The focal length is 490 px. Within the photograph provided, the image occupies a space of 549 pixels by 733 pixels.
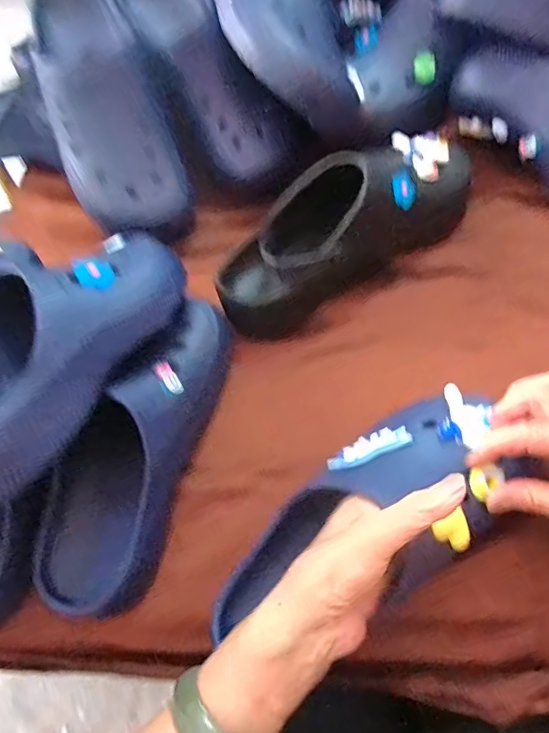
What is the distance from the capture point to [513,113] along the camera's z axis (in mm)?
491

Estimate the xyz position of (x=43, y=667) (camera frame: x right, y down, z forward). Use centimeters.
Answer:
(-17.0, 22.4, 36.3)

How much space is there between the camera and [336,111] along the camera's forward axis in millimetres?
493

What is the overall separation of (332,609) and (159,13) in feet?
1.995

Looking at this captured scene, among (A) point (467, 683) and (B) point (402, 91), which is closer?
(A) point (467, 683)

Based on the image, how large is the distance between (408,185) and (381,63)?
222 millimetres

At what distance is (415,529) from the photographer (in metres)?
0.254

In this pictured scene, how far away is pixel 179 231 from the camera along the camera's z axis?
54.2 cm

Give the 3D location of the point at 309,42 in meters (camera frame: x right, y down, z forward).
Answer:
(0.034, -0.303, 0.483)

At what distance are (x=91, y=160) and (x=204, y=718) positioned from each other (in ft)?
1.630

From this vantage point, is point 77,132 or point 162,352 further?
point 77,132

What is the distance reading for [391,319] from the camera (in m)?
0.468

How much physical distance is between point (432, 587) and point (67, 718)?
2.684ft

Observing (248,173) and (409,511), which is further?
(248,173)

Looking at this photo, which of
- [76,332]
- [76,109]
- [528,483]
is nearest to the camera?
[528,483]

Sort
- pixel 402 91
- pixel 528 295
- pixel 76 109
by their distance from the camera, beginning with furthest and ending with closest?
pixel 402 91, pixel 76 109, pixel 528 295

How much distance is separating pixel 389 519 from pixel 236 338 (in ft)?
0.817

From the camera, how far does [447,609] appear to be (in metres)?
0.338

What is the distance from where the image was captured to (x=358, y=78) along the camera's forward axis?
1.847ft

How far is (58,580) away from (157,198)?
0.364 metres

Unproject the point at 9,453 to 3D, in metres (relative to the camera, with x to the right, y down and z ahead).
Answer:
(-0.159, 0.053, 0.305)

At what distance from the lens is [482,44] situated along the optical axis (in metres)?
0.485

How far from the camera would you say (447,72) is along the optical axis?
21.08 inches
